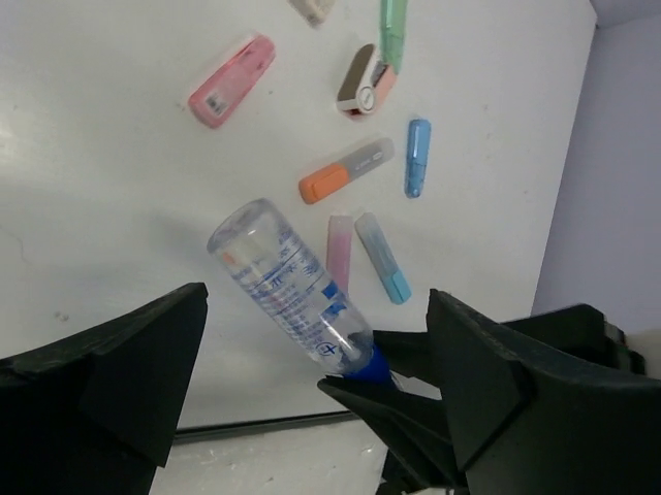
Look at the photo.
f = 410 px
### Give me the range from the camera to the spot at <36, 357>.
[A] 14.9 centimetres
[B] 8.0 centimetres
[B] 8.0 centimetres

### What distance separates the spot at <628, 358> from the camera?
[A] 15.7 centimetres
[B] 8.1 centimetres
[A] 15.7 centimetres

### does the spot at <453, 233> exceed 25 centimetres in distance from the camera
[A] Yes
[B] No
[A] Yes

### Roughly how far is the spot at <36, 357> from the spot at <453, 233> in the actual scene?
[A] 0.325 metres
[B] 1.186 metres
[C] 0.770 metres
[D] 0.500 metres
[D] 0.500 metres

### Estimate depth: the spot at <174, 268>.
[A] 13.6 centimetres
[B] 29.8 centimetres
[B] 29.8 centimetres

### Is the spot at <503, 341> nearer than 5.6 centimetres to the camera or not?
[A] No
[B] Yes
[A] No

